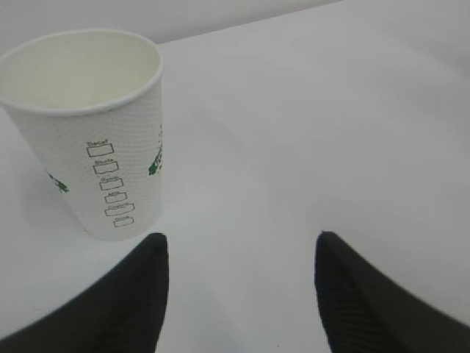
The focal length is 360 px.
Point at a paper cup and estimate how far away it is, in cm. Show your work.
Position in the image: (81, 95)
Edges: (81, 30), (81, 222)
Span in the image = 222 − 30 = 192 px
Physical span ≈ 12.0 cm
Distance = focal length × physical span / span in the image = 360 × 12.0 / 192 = 22.5 cm
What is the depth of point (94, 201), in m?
0.21
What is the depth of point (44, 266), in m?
0.23
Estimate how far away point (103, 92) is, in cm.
24.3
